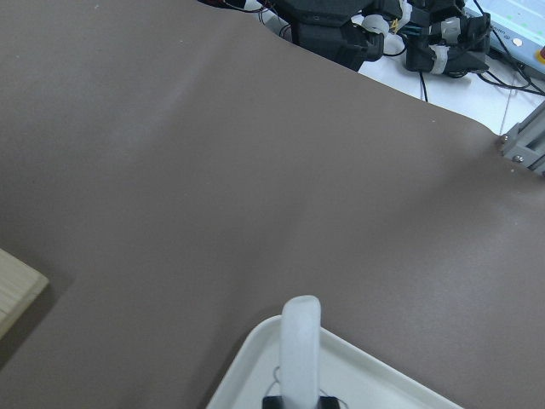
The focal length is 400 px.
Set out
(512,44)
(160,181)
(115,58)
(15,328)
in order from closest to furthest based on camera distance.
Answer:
(15,328) → (160,181) → (115,58) → (512,44)

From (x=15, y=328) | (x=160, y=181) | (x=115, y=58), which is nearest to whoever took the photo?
(x=15, y=328)

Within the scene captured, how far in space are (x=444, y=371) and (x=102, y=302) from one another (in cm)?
26.8

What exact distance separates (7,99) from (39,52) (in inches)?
2.61

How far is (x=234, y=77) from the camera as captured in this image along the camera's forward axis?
42.4cm

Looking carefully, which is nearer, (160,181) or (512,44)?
(160,181)

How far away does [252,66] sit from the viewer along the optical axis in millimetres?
436

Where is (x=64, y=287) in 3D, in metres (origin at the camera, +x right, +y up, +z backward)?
(-0.158, -0.061, -0.300)

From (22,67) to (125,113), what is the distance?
0.118 meters

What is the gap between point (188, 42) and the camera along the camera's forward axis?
44.0 cm

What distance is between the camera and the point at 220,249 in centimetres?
33.1

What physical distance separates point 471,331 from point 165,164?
30.0 centimetres

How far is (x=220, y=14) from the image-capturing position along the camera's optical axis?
469 mm

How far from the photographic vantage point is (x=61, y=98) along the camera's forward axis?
38.2 cm

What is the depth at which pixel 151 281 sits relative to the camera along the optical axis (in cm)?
31.1

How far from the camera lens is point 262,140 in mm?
390

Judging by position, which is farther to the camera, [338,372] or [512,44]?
[512,44]

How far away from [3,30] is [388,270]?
458mm

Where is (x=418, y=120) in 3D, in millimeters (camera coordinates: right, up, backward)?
(157, 93, -428)

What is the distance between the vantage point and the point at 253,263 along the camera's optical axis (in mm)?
329

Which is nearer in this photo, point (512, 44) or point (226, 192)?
point (226, 192)

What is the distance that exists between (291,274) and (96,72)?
0.931 ft

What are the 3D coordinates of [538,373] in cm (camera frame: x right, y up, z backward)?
(21.4, -13.4, -31.6)
